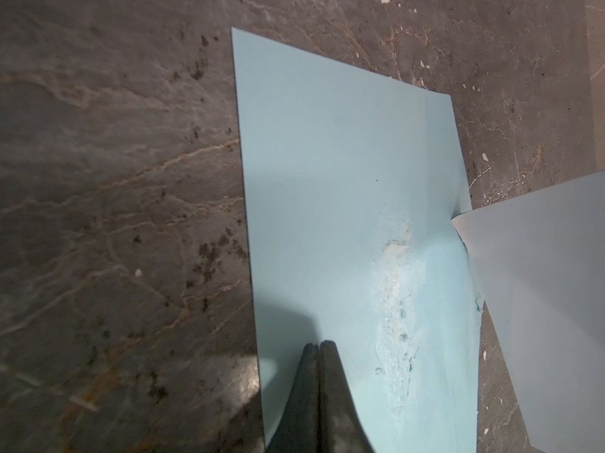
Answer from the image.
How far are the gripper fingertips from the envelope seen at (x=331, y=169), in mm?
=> 70
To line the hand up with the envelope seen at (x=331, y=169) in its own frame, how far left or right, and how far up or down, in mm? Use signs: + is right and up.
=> 6, 56
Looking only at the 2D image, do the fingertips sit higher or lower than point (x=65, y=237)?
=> lower
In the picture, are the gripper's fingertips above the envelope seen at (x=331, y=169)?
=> no
